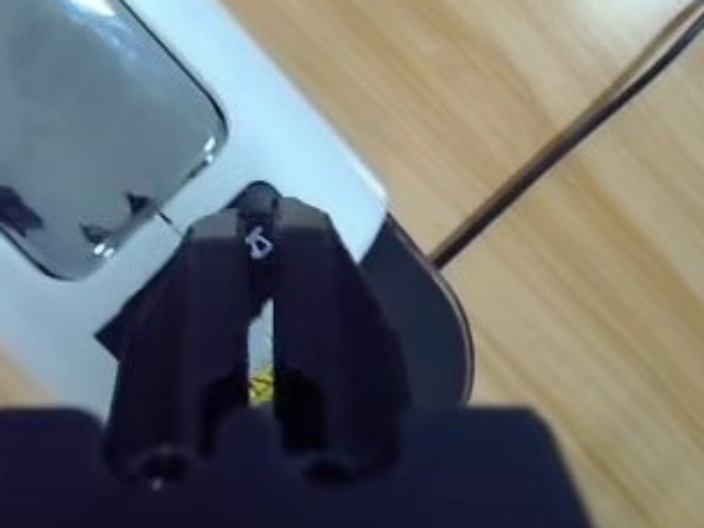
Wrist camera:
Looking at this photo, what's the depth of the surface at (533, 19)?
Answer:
approx. 41.1 cm
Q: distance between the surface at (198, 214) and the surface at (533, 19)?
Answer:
approx. 32.8 cm
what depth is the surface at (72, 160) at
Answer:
approx. 13.4 cm
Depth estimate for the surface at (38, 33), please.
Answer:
approx. 13.2 cm
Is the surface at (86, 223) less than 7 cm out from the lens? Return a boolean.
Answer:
false
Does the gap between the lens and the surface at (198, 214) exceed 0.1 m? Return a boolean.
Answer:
true
